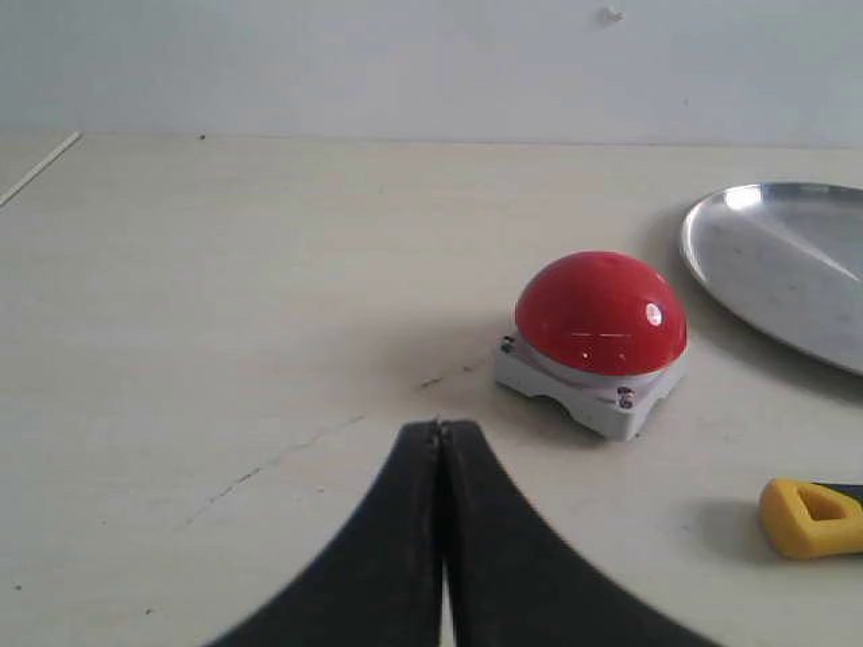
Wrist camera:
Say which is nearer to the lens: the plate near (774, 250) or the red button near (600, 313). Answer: The red button.
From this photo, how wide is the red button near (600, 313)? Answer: About 3 inches.
